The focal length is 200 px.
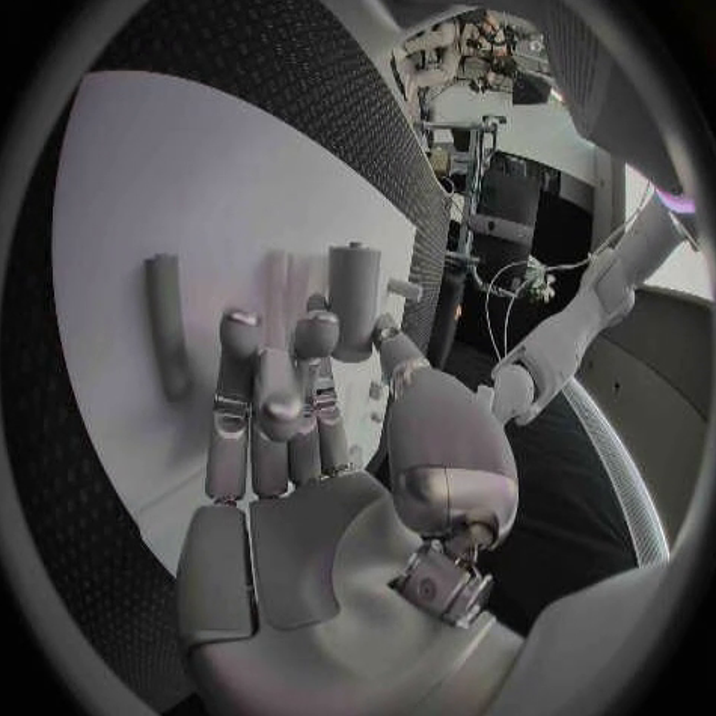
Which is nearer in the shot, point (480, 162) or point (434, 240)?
point (434, 240)

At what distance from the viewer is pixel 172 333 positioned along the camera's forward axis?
0.058 m

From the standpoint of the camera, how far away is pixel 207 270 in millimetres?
79

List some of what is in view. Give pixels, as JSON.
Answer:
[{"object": "board", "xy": [131, 178]}, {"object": "rod", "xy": [166, 320]}, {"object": "upright cylinder", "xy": [351, 296]}]

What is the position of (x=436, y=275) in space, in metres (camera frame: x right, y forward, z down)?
(0.235, 0.562, -0.197)

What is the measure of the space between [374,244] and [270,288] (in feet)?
0.452

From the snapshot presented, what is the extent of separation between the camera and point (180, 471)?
8.4cm

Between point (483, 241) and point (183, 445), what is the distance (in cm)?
126.2

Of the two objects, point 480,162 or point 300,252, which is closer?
point 300,252

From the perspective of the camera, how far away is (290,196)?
0.354 feet

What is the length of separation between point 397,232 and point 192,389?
27.0cm

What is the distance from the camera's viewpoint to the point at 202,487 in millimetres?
101

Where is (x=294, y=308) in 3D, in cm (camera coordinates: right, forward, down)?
(-4.5, 13.8, -2.8)

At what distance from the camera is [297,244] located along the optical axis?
125 mm

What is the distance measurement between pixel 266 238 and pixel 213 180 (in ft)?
0.136

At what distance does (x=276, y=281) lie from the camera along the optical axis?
119mm

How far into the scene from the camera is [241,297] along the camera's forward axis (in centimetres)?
10.1

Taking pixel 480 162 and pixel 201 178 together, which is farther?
pixel 480 162
